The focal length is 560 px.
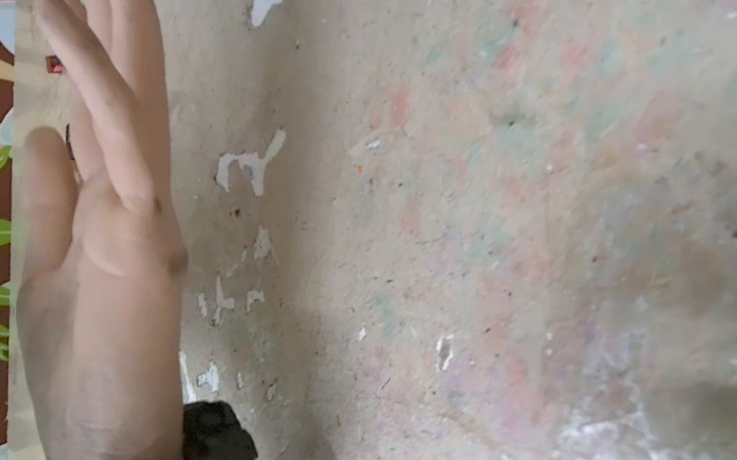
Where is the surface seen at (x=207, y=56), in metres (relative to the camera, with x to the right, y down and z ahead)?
(-0.078, -0.079, 0.297)

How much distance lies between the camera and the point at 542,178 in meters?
0.14

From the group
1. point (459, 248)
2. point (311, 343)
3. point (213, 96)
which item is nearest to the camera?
point (459, 248)

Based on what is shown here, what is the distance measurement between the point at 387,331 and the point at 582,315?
7.0 cm

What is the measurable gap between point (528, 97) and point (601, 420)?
0.08 metres

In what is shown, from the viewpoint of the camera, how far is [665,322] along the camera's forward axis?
0.373 feet

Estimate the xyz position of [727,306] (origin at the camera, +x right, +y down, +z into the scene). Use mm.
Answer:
(72, 14, 105)

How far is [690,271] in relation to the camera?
0.11 metres

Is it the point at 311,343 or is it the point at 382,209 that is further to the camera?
the point at 311,343

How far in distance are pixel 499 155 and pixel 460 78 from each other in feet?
0.09

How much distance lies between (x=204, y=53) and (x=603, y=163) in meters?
0.23

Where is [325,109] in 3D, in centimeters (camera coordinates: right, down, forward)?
(-1.5, -4.1, 21.6)

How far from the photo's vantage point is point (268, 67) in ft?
0.82

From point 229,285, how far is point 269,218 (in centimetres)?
4.4

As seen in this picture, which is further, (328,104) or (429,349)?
(328,104)

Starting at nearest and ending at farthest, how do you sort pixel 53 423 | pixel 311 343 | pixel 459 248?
pixel 459 248, pixel 53 423, pixel 311 343

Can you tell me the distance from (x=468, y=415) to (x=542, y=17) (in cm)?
10.1

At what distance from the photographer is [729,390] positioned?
103mm

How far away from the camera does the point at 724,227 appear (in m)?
0.11

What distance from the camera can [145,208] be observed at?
18.5cm

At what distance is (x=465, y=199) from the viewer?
0.16 m

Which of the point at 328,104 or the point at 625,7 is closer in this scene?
the point at 625,7

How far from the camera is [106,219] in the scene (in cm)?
18.4
